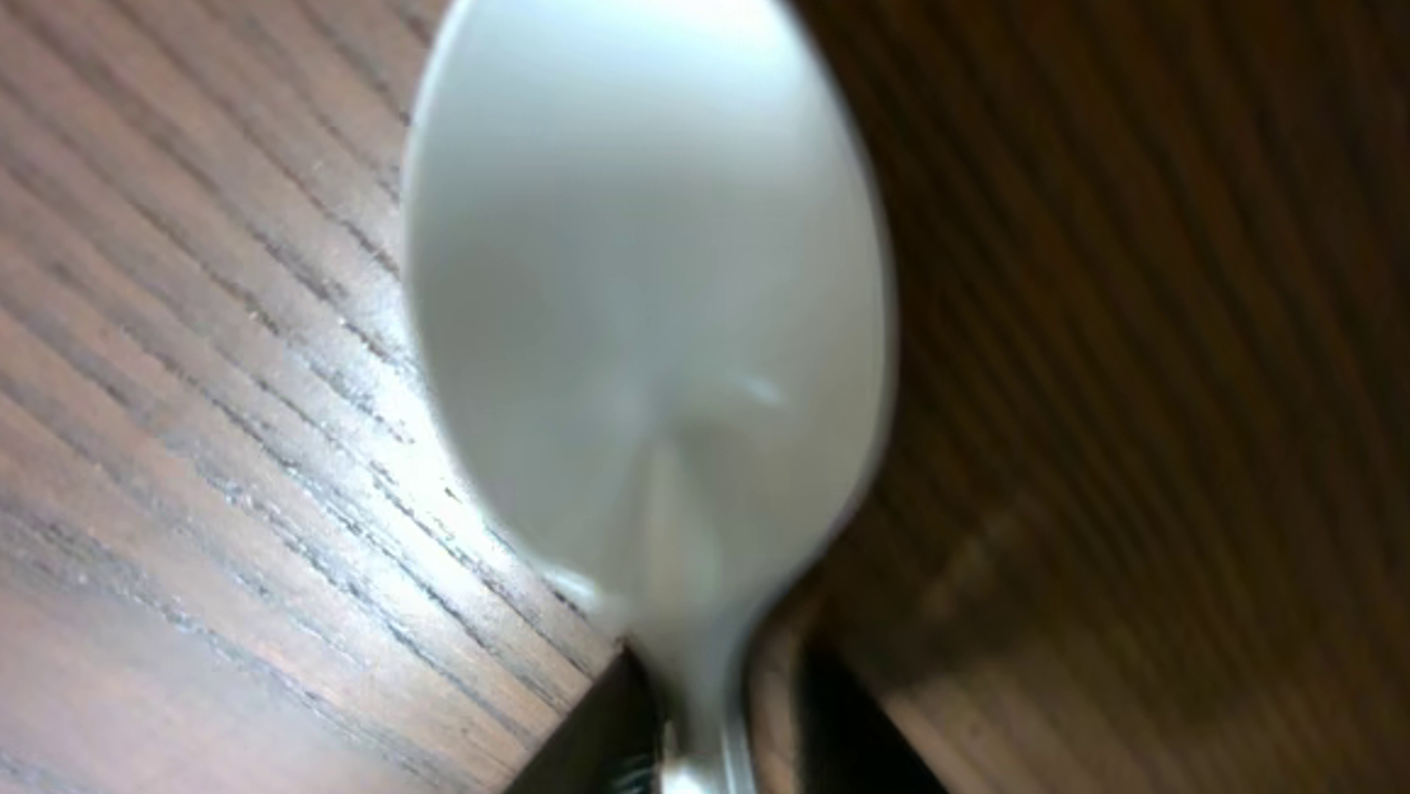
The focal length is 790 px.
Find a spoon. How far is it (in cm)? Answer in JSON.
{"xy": [653, 303], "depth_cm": 7.0}
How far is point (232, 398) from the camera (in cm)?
7.8
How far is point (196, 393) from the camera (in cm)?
7.8
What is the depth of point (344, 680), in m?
0.097
